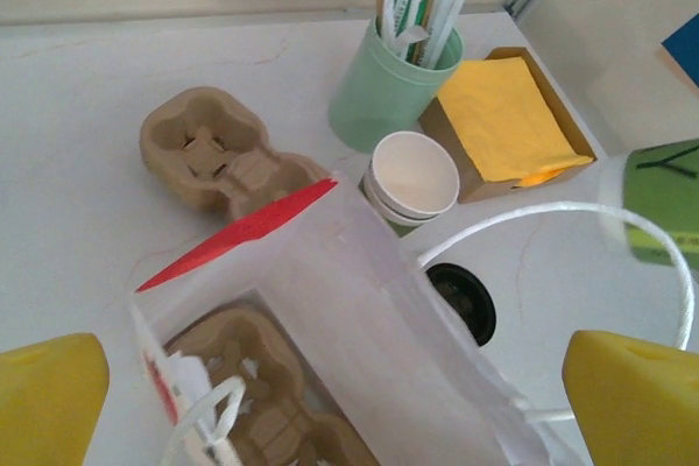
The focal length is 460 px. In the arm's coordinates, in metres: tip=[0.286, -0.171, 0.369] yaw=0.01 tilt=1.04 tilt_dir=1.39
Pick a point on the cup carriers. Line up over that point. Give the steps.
Cup carriers: at (204, 146)
Going straight down, the gripper lands at: (206, 441)
Offset right in the image ≈ -0.040 m
Offset up in the image ≈ 0.266 m
Image right, in the arm's axes = (cos(yaw), sin(yaw)) = (cos(0.01), sin(0.01)) = (1.000, 0.010)
Image up, in the arm's axes = (-sin(yaw), cos(yaw)) = (-0.010, 1.000)
Move = offset right · image right + offset up · image up = -0.040 · (1.000, 0.010) + 0.266 · (-0.010, 1.000) = (-0.043, 0.266) m
Goal = tip + move = (0.286, -0.171) + (-0.043, 0.266) = (0.243, 0.095) m
Length of the move = √((-0.043)² + 0.266²) = 0.269 m
Lined up before the move (within 0.02 m)? 0.269 ≥ 0.02, so no
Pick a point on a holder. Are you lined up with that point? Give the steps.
Holder: at (390, 99)
Going straight down, the gripper lands at: (206, 441)
Offset right in the image ≈ 0.144 m
Offset up in the image ≈ 0.321 m
Image right, in the arm's axes = (cos(yaw), sin(yaw)) = (cos(0.01), sin(0.01)) = (1.000, 0.010)
Image up, in the arm's axes = (-sin(yaw), cos(yaw)) = (-0.010, 1.000)
Move = offset right · image right + offset up · image up = 0.144 · (1.000, 0.010) + 0.321 · (-0.010, 1.000) = (0.141, 0.322) m
Goal = tip + move = (0.286, -0.171) + (0.141, 0.322) = (0.427, 0.151) m
Length of the move = √(0.141² + 0.322²) = 0.352 m
Lined up (within 0.02 m)? 0.352 ≥ 0.02, so no
